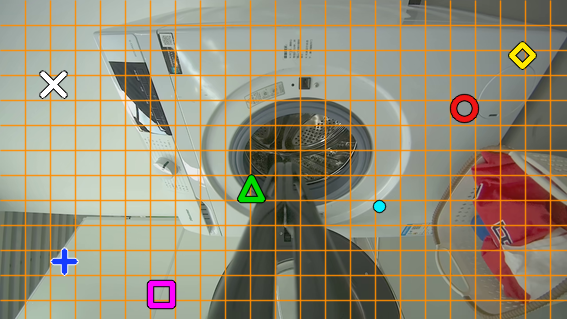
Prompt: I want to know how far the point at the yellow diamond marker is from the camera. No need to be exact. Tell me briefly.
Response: About 36 cm.

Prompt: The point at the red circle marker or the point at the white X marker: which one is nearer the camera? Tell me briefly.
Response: The point at the red circle marker is the nearer one.

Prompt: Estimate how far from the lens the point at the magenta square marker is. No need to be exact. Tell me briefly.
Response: Looks like 115 cm.

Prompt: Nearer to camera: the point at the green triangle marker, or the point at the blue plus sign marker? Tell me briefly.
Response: Should be the point at the green triangle marker.

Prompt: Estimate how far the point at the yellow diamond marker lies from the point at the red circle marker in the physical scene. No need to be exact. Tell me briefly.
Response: About 12 cm.

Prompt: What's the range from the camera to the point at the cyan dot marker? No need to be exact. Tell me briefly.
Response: The depth is 61 cm.

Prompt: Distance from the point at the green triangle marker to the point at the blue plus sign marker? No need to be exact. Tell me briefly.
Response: That's roughly 161 cm.

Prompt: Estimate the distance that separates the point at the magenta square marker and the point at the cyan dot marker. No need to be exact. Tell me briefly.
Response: Around 122 cm, point to point.

